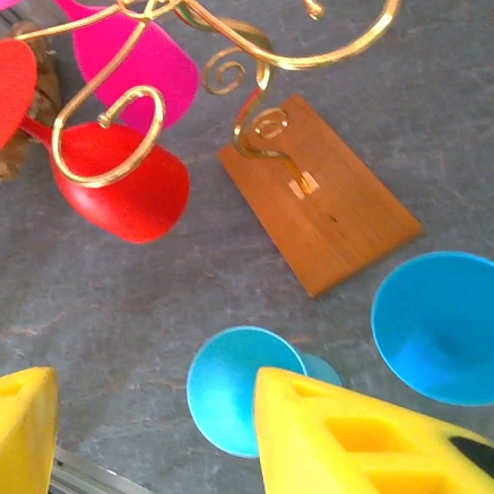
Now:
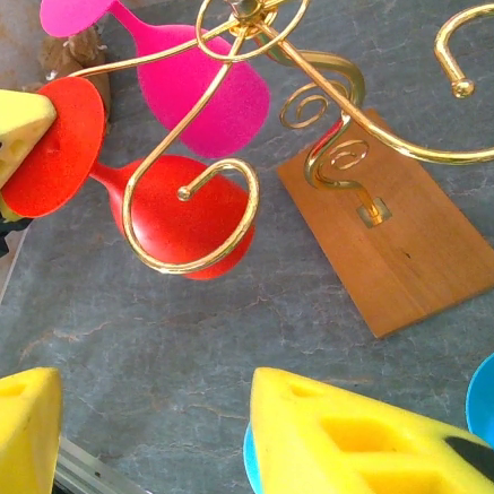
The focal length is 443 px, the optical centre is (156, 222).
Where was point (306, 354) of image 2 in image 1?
[251, 320]
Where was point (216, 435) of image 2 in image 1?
[172, 407]
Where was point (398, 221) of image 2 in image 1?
[324, 190]
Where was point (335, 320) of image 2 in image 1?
[275, 286]
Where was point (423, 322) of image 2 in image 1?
[351, 280]
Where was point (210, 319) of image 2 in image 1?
[162, 298]
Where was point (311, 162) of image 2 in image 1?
[237, 130]
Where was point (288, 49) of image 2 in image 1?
[195, 7]
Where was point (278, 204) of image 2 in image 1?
[220, 186]
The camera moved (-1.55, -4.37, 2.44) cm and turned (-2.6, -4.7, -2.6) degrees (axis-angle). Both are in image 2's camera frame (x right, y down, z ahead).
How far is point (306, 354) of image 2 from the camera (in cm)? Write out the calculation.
In image 1: (251, 320)
Lens distortion: small
With the camera's turn undone = (251, 320) rotated by (2.6, 4.7, 2.6) degrees = (285, 306)
Parallax in y = 306 - 354 = -48 px
Pixels from centre = 306 - 222 = 84 px
Depth = (focal length * move down - pixels from centre * move ahead) / parallax = (443 * (-4.37) - 84 * 2.44) / (-48) = (-1935.91 - 204.96) / (-48) = -2140.87 / (-48) = 44.6 cm
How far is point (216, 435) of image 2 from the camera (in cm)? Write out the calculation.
In image 1: (172, 407)
Lens distortion: small
With the camera's turn undone = (172, 407) rotated by (2.6, 4.7, 2.6) degrees = (200, 386)
Parallax in y = 386 - 435 = -49 px
Pixels from centre = 386 - 222 = 164 px
Depth = (focal length * move down - pixels from centre * move ahead) / parallax = (443 * (-4.37) - 164 * 2.44) / (-49) = (-1935.91 - 400.16) / (-49) = -2336.07 / (-49) = 47.7 cm
